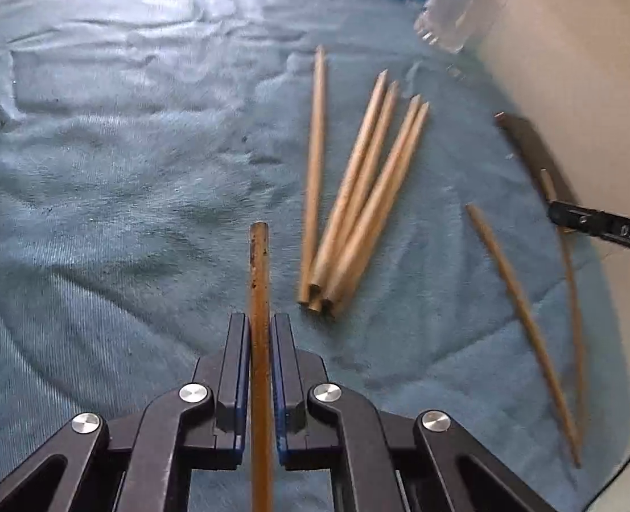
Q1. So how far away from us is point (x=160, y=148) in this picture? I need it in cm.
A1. 18.5

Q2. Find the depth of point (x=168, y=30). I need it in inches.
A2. 9.4

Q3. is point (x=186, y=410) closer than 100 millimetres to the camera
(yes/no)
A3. Yes

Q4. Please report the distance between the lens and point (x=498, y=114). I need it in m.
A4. 0.357

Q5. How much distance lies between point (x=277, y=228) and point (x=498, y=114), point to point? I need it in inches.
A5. 13.1

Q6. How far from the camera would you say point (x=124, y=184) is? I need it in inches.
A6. 6.6

